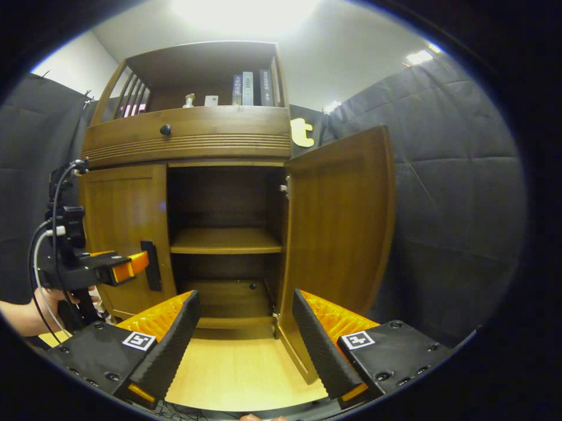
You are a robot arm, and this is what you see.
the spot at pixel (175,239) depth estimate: 0.458 m
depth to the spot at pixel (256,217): 0.770 m
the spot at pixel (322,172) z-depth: 0.274 m
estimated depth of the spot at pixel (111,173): 0.295 m
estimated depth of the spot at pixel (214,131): 0.360 m
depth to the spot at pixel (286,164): 0.402 m
